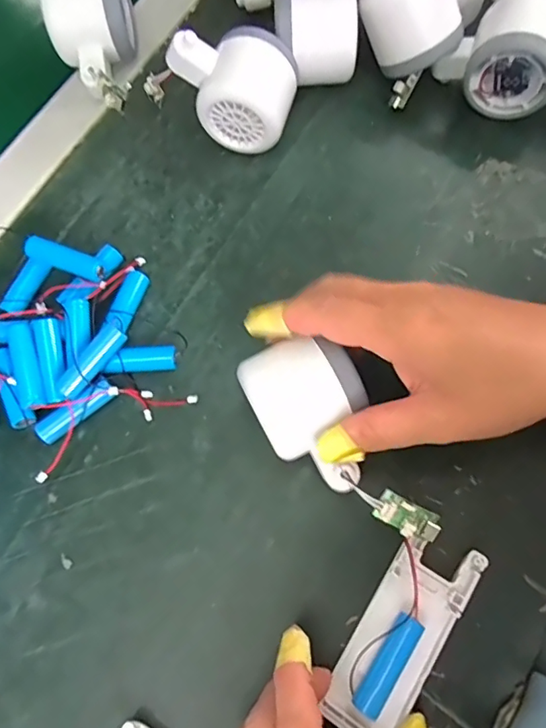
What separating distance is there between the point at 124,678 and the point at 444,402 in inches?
8.49

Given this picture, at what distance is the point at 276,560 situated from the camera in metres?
0.285

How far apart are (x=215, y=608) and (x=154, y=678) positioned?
0.148ft

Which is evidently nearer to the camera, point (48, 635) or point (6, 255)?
point (48, 635)

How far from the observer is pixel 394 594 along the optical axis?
267 mm

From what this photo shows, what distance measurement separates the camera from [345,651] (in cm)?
26.5

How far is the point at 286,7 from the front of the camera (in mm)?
335

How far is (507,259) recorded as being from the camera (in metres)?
0.331

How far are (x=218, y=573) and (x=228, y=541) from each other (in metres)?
0.017

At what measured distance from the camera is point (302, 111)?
0.374 m

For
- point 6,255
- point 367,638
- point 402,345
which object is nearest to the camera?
point 402,345

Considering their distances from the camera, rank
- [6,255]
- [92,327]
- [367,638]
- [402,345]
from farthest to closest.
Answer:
[6,255] > [92,327] > [367,638] > [402,345]

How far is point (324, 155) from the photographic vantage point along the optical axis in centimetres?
36.3

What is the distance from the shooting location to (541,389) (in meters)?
0.221

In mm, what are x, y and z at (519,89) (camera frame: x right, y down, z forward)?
(164, -183, 344)

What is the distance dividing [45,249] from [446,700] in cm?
34.2

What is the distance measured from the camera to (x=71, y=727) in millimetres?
264

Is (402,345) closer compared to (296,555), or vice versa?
(402,345)

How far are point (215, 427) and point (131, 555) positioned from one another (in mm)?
84

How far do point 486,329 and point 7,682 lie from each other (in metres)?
0.299

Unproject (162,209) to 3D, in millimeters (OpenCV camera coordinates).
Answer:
(-77, -108, 359)

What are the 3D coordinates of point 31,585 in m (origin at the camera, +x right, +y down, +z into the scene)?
(-0.134, 0.123, 0.287)

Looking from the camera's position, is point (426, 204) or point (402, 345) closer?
point (402, 345)
